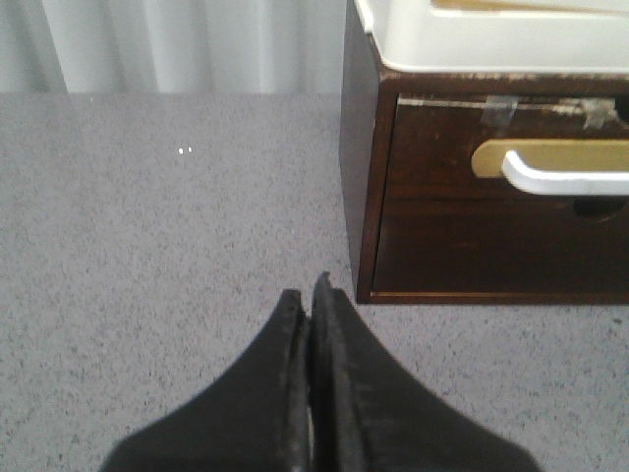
nearest pick (the spot at column 46, row 396, the spot at column 283, row 217) ... the spot at column 46, row 396
camera-nearest of the spot at column 386, row 342 and the spot at column 135, row 125 ... the spot at column 386, row 342
distant one of the spot at column 50, row 63, the spot at column 353, row 387 ... the spot at column 50, row 63
the spot at column 114, row 163 distance from viewpoint ... 23.6 in
